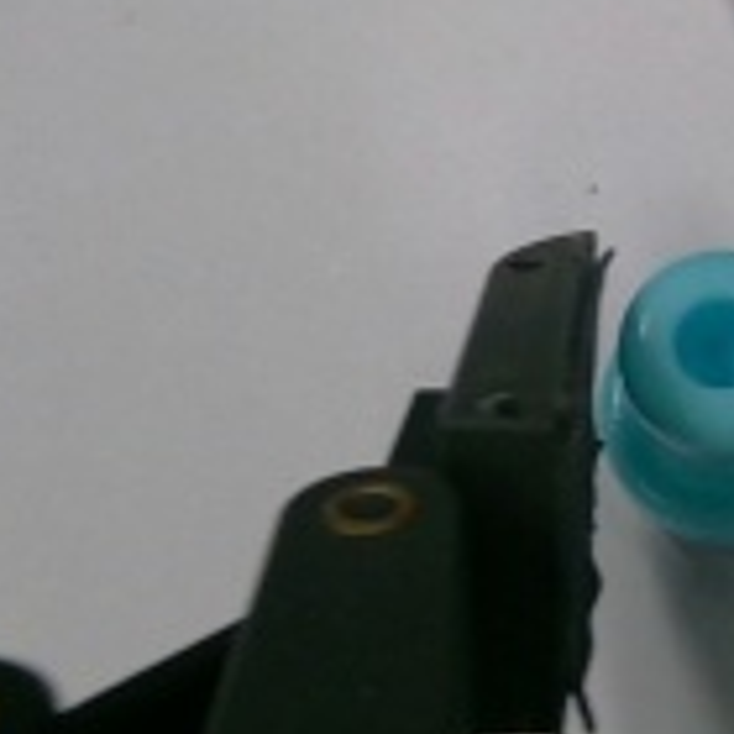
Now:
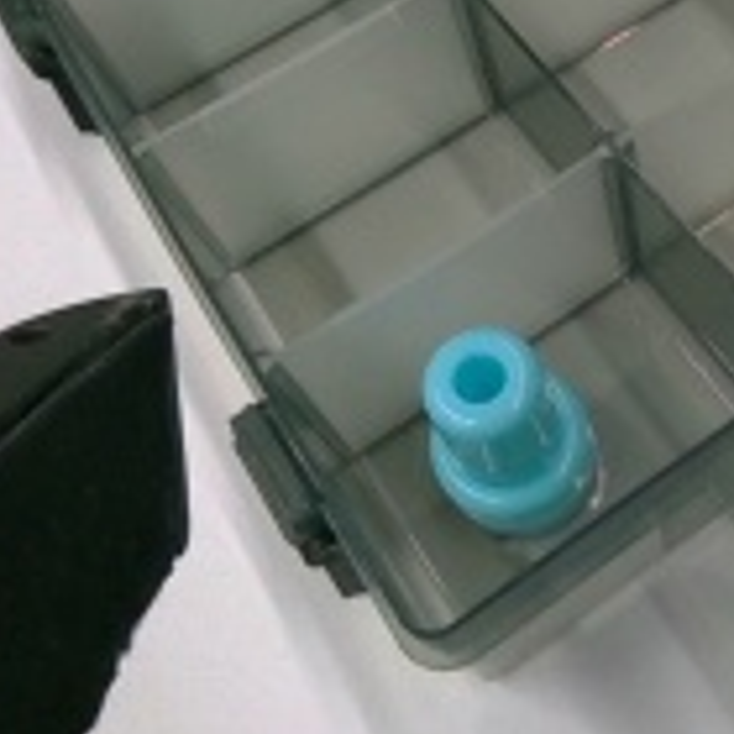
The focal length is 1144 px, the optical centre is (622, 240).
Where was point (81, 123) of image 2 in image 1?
out of view
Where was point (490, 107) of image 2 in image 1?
out of view
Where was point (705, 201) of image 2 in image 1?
out of view
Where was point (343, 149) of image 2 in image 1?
out of view
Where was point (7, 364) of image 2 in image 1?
on the gripper
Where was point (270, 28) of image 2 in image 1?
out of view
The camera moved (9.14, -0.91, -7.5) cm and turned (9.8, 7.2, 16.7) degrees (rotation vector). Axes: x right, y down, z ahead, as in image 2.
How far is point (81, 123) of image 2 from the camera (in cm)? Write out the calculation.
In image 1: out of view, so can't triangulate
Estimated depth ≈ 23.5 cm
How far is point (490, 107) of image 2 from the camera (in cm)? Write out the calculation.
In image 1: out of view, so can't triangulate
Estimated depth ≈ 23.3 cm
